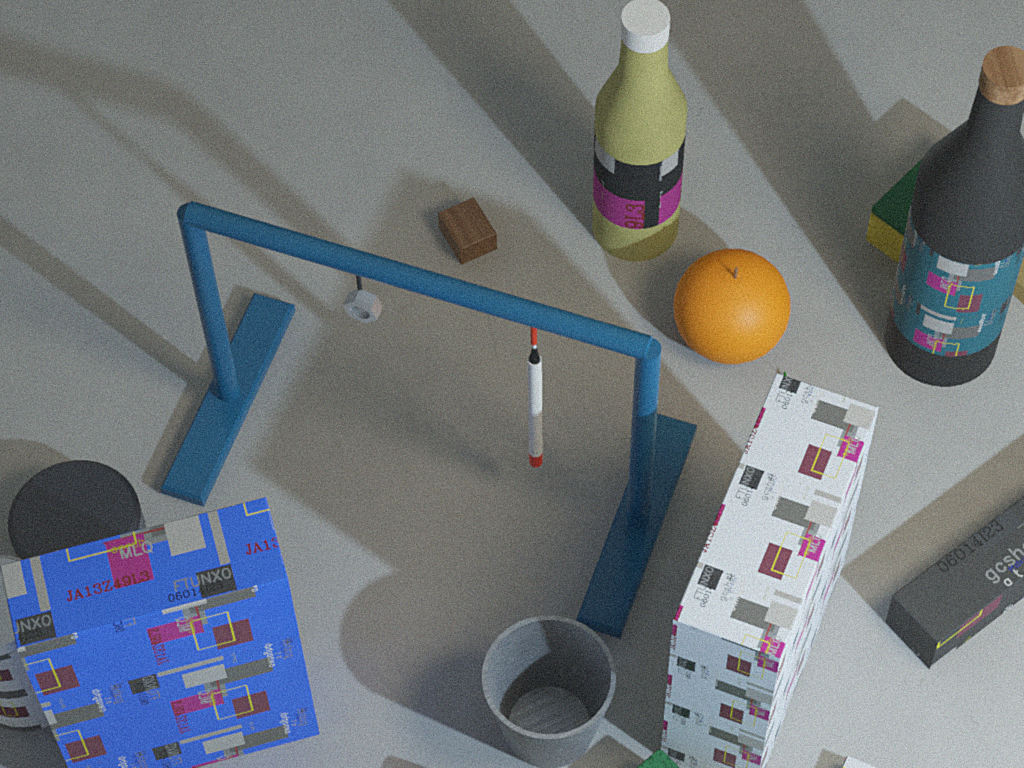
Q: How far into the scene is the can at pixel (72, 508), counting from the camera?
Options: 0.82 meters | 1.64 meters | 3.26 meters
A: 1.64 meters
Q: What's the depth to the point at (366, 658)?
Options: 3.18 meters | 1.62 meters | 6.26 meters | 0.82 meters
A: 1.62 meters
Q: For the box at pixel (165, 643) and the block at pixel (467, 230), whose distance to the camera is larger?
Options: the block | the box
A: the block
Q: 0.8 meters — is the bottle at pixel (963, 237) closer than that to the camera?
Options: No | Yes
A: No
